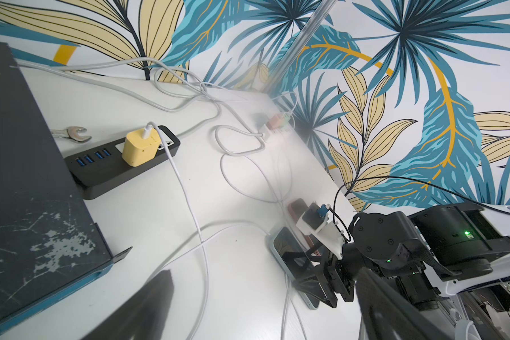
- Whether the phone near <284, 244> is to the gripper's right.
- yep
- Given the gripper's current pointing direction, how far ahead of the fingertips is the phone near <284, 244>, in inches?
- 9.1 in
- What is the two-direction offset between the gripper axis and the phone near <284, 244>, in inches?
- 1.7 in right / 9.1 in down
